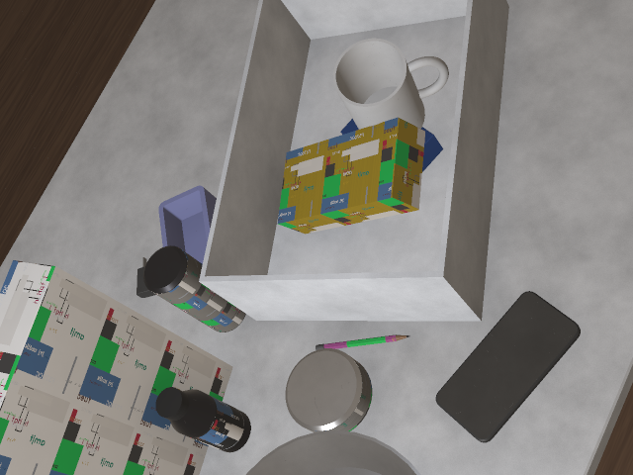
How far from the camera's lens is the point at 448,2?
1044 mm

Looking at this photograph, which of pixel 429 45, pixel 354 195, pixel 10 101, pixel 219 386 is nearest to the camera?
pixel 354 195

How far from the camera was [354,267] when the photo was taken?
0.99 meters

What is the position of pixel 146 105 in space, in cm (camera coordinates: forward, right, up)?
(124.2, -23.2, 18.0)

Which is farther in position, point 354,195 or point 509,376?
point 354,195

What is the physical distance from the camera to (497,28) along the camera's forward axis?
0.99 meters

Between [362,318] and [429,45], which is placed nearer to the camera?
[362,318]

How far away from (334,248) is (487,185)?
0.18 m

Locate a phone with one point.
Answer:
[507, 365]

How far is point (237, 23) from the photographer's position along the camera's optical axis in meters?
1.23

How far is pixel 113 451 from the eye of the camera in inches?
33.41

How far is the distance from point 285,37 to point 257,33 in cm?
6.6

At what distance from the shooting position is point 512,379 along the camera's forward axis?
85.5cm

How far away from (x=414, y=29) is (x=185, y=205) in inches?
13.66

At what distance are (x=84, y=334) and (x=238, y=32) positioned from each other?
1.845 feet

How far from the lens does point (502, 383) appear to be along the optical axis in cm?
85.7

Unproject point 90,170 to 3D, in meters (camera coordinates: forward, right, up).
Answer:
(1.238, -0.308, 0.091)

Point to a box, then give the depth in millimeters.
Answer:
(353, 177), 933 millimeters

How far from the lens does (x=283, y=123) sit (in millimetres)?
1081
